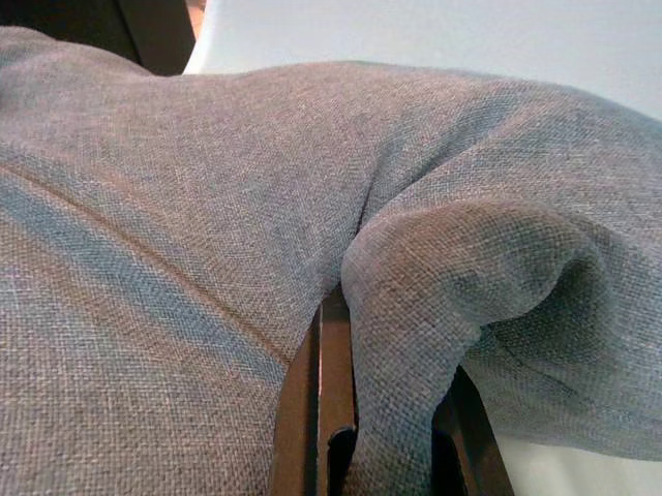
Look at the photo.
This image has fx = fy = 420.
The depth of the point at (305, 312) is 0.099 m.
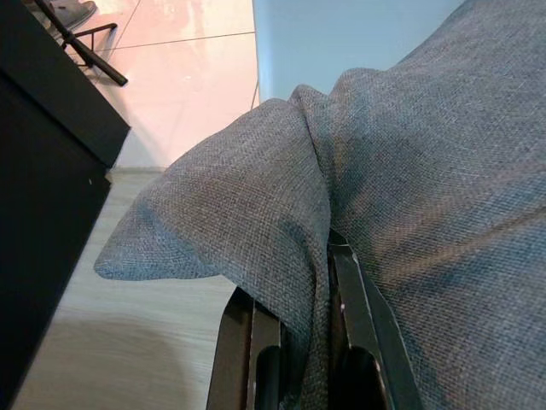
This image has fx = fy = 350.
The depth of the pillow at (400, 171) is 0.104 m.
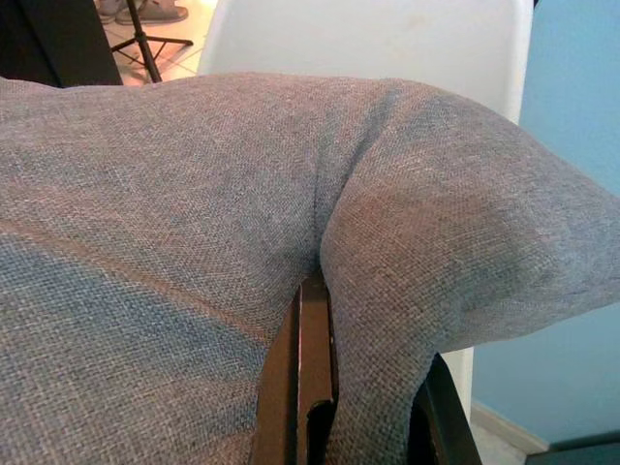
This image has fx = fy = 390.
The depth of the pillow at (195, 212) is 0.101 m.
